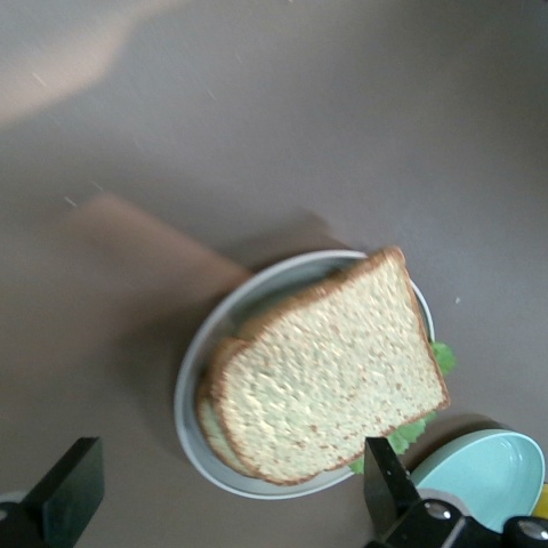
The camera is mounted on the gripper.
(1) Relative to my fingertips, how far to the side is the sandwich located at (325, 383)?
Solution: Looks like 5.0 cm right.
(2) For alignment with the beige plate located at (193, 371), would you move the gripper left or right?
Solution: Left.
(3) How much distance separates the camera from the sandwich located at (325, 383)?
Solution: 28.0 cm from the camera.
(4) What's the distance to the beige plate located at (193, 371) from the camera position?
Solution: Its depth is about 28.6 cm.
